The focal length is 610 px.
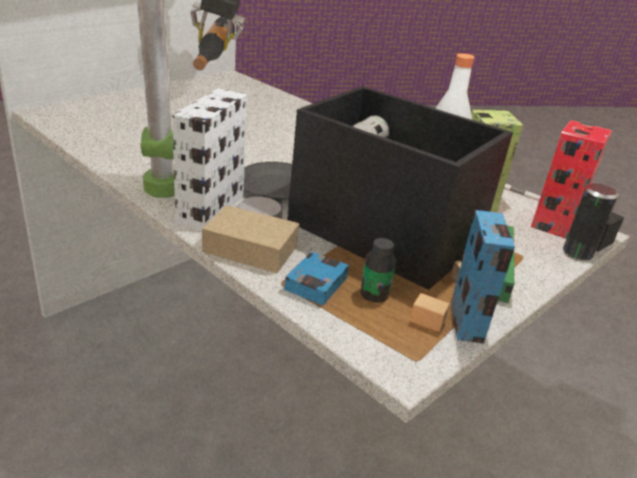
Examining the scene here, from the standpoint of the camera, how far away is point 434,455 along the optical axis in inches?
60.70

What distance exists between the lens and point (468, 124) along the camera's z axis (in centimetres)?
105.4

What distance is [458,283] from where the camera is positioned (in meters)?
0.935

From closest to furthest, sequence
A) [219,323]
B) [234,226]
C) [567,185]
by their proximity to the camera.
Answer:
[234,226] → [567,185] → [219,323]

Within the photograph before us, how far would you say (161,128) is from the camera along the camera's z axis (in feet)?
3.626

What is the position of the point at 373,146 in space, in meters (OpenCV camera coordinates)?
(0.086, -0.145, 0.957)

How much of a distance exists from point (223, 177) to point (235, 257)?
17.0 centimetres

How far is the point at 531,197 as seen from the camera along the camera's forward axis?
1.322 metres

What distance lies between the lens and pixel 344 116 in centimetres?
113.6

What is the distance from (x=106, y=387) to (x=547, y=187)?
120.1 cm

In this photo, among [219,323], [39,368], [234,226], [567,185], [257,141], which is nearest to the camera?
[234,226]

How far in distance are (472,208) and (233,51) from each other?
3.808 feet

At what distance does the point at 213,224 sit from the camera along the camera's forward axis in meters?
1.014

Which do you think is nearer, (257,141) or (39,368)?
(257,141)

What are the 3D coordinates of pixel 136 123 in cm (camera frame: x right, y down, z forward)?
(-44.9, -28.5, 147.7)

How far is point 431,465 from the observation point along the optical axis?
1.516 metres

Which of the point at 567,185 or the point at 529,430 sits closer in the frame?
the point at 567,185

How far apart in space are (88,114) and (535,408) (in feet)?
4.701

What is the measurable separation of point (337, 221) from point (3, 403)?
106.7 cm

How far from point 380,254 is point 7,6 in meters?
1.086

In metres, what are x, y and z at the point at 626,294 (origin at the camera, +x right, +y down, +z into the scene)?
(1.102, 0.199, 2.255)

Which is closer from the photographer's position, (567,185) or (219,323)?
(567,185)

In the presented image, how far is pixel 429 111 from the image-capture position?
42.86 inches
